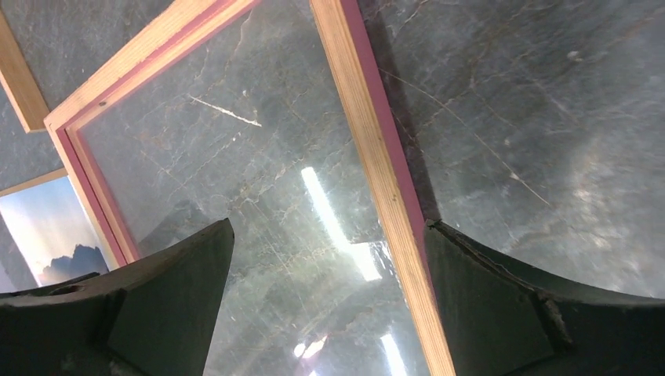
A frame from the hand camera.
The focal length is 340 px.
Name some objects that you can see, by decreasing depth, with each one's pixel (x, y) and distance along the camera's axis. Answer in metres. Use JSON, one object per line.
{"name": "wooden strip", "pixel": [60, 172], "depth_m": 0.390}
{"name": "wooden strip", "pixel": [79, 182], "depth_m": 0.336}
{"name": "wooden strip", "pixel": [184, 25], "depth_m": 0.211}
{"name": "wooden strip", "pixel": [339, 23], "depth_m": 0.158}

